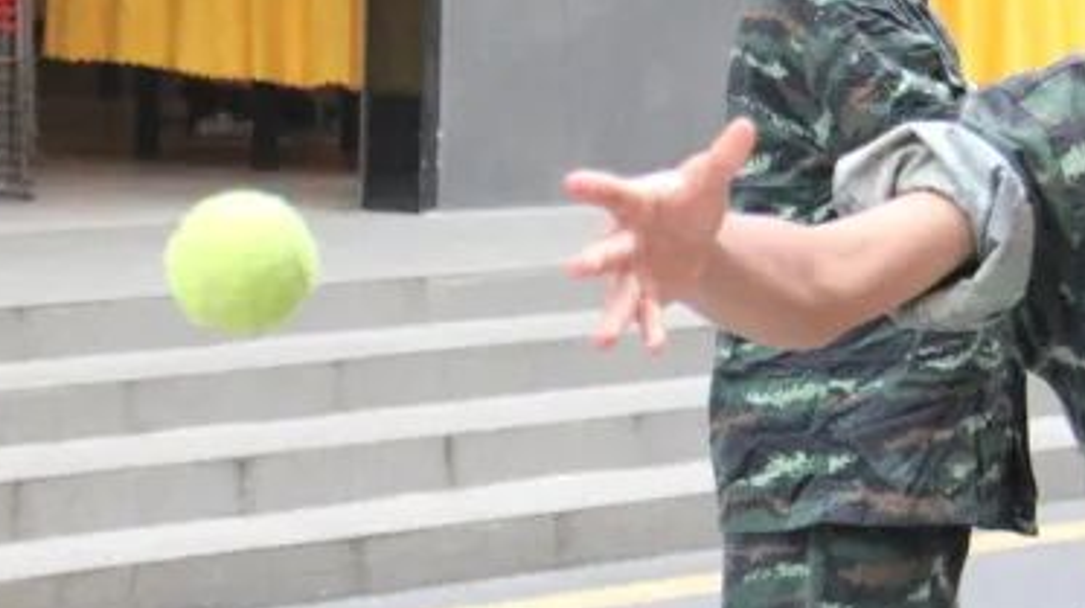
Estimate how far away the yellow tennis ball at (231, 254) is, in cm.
416.8
